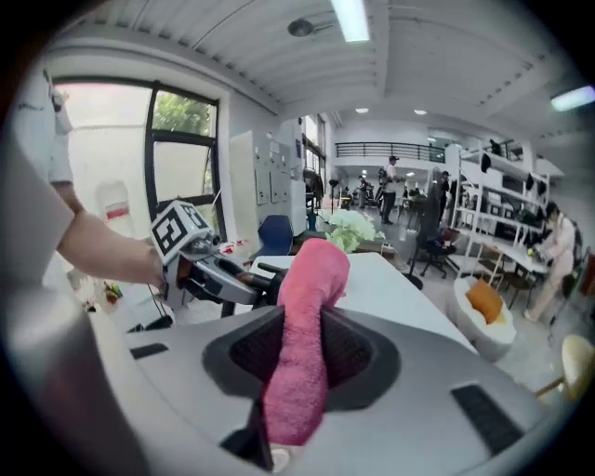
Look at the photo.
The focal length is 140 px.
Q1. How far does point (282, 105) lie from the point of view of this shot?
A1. 219.6 cm.

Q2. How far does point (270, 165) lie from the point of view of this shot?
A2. 174.8 cm.

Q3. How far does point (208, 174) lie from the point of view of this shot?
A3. 173.5 cm.

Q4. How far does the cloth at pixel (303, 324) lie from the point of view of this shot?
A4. 8.5 cm.

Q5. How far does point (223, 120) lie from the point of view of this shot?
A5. 145.6 cm.

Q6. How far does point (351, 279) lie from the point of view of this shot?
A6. 55.0 cm.

